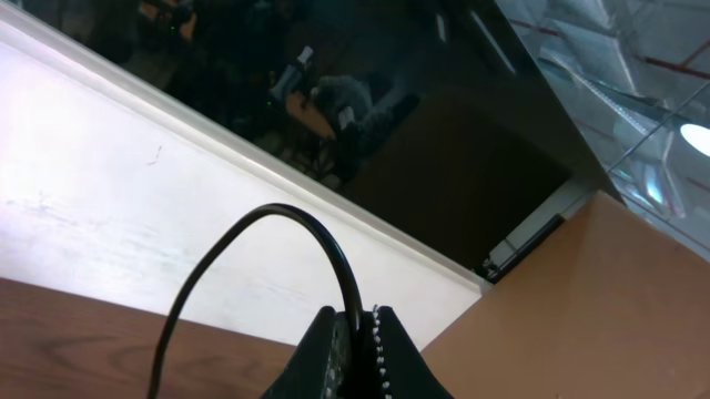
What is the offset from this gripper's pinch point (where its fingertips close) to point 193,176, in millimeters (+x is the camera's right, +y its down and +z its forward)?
(-253, -70, 460)

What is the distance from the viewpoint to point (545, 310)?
881 millimetres

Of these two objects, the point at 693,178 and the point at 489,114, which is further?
the point at 693,178

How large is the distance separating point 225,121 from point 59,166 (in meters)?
0.23

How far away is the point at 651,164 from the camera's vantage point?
3.08 m

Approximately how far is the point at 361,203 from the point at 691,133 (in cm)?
312.0

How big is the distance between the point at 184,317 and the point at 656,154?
3704 mm

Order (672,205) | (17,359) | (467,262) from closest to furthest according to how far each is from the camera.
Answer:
(17,359), (467,262), (672,205)

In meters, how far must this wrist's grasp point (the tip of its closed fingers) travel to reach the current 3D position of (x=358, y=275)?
0.72

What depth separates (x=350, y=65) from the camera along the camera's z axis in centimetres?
61.5

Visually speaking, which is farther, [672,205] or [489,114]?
[672,205]

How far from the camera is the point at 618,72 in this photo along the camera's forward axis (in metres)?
2.70

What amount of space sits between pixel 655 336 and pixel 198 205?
2.967ft

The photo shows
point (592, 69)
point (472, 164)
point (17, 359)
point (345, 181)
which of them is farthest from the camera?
point (592, 69)

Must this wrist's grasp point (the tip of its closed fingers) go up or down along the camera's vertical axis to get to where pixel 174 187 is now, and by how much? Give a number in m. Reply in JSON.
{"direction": "up", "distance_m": 0.053}

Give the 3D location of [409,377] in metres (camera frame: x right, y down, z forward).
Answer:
(0.009, 0.030, 0.061)

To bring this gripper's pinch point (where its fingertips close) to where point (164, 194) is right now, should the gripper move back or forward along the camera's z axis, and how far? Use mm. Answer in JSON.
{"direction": "forward", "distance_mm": 461}

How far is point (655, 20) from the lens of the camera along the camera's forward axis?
2.40m

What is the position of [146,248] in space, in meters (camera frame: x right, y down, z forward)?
(-0.352, 0.082, 0.598)

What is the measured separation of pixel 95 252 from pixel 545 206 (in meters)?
1.02

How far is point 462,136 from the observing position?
0.77m

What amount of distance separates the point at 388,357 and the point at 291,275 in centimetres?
69.6

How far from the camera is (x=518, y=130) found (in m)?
0.80

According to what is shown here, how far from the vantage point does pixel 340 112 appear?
25.78 inches

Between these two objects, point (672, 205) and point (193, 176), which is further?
point (672, 205)

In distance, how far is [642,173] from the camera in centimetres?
319.8

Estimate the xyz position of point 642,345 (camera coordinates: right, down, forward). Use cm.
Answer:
(57.7, 29.4, 72.1)
